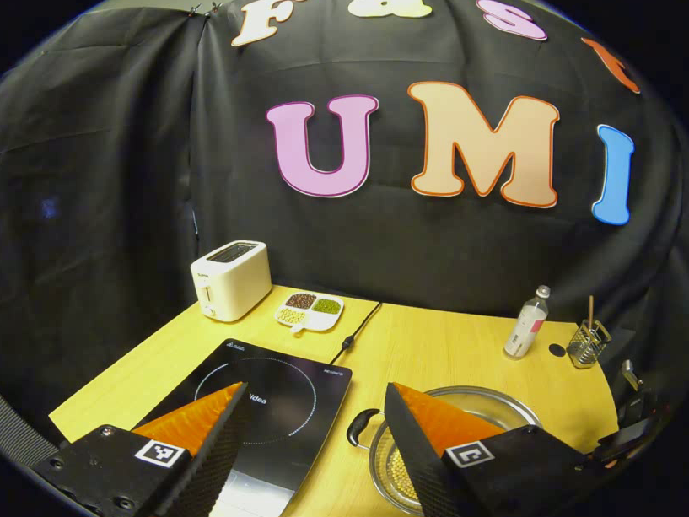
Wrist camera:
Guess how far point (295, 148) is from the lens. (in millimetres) approx. 583 mm
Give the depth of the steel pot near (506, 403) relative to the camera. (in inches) approx. 11.9 in
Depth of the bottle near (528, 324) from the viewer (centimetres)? approx. 41.3 cm
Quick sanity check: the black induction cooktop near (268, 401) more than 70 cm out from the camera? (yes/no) no
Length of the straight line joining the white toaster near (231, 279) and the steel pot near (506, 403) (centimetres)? approx. 57.1 cm
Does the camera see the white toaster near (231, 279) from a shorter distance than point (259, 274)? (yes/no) yes
